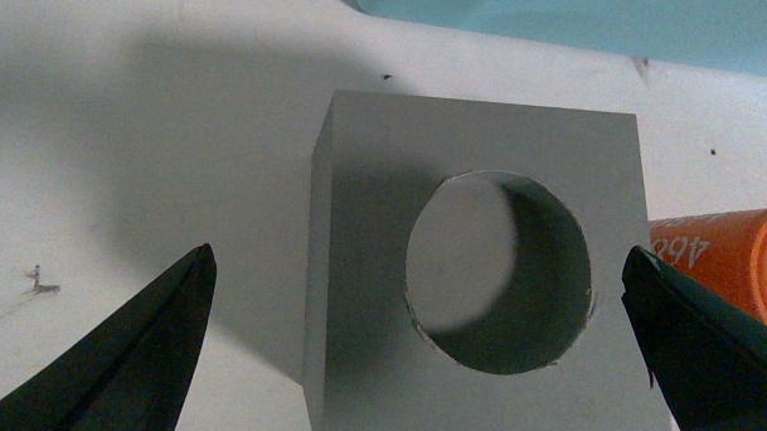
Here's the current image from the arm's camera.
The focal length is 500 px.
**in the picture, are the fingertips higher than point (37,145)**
No

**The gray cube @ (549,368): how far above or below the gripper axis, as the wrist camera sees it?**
Down by 0.039 m

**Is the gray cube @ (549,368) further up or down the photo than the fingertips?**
Down

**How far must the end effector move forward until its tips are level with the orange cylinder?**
0.040 m

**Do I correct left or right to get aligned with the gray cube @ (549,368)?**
Right

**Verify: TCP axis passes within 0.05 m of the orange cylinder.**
No

